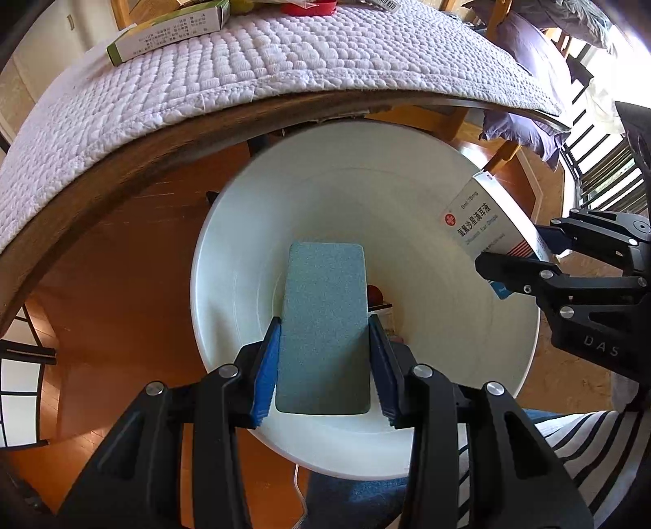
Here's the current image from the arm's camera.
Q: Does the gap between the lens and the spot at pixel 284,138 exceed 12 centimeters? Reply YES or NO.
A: YES
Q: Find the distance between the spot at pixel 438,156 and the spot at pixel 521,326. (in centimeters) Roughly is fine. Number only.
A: 17
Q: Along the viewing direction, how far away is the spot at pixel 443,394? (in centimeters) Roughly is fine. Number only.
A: 6
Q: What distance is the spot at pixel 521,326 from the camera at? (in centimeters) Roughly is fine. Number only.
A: 17
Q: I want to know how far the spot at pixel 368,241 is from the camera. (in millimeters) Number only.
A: 351
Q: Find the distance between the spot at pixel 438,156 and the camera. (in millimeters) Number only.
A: 199
